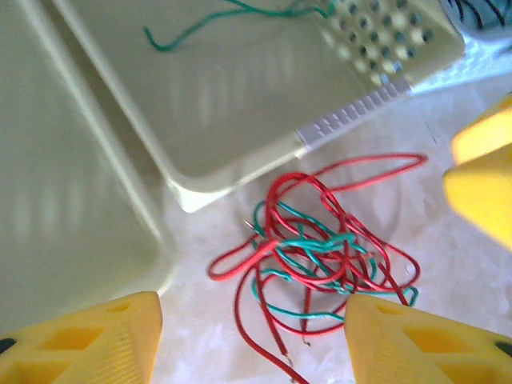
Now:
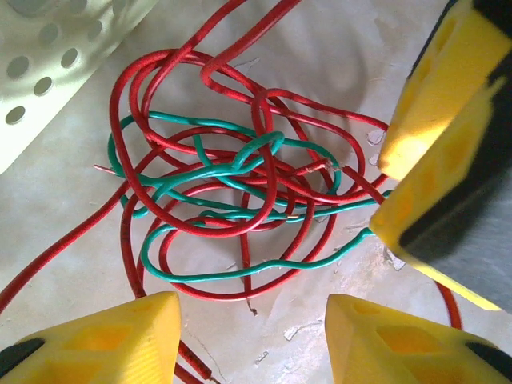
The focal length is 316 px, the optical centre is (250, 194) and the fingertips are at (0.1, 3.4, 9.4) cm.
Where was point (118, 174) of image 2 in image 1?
[255, 229]
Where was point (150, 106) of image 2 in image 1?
[282, 198]
